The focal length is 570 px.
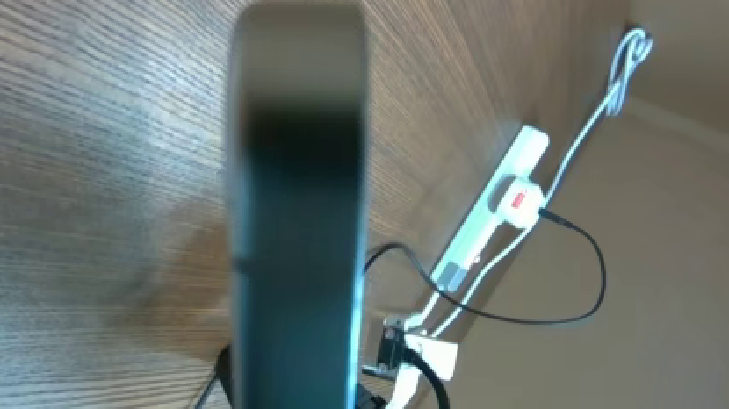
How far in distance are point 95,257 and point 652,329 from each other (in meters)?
0.93

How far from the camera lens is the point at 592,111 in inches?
36.09

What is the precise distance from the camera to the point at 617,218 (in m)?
1.00

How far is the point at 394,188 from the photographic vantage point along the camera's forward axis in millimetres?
452

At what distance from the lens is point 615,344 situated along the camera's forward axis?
0.96m

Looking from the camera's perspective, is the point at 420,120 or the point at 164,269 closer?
the point at 164,269

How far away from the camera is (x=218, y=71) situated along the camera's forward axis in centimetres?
23.9

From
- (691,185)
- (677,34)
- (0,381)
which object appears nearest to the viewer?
(0,381)

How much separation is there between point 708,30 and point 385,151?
0.54 metres

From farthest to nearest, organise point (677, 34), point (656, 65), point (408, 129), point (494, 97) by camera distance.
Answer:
point (656, 65), point (677, 34), point (494, 97), point (408, 129)

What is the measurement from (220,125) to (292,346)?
219 mm

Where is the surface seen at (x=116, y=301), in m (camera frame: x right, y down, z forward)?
(-0.116, 0.045, 0.253)

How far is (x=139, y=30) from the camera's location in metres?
0.20

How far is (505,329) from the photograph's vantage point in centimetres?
102.2

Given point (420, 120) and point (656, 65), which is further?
point (656, 65)

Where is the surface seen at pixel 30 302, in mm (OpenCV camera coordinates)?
(-134, 39, 213)

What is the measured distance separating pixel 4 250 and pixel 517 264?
3.097 feet

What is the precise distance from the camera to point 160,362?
0.31 meters

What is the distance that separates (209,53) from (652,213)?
931 mm

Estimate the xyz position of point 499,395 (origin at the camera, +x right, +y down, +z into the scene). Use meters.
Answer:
(0.231, 0.331, 0.995)

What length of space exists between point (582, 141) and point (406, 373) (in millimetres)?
758

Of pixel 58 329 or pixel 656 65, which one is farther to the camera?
pixel 656 65

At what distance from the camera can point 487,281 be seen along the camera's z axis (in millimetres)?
948
